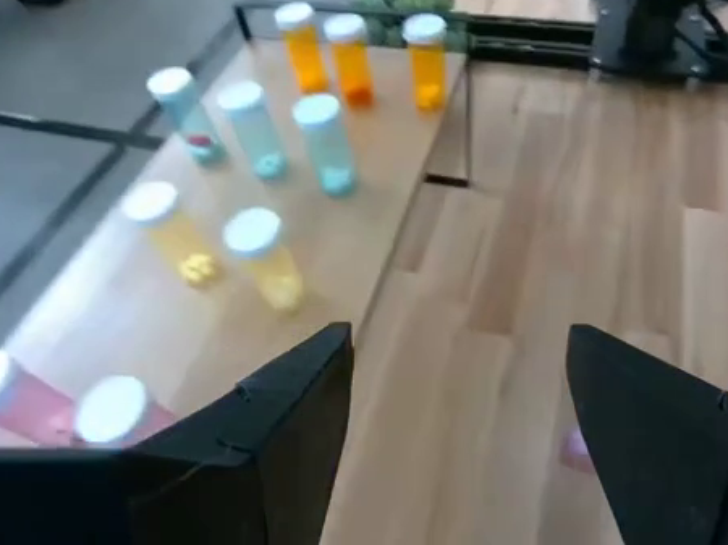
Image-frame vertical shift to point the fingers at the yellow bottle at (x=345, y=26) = Up.
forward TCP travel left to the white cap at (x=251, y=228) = 13.8 centimetres.
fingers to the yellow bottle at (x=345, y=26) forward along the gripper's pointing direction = 28.4 centimetres.
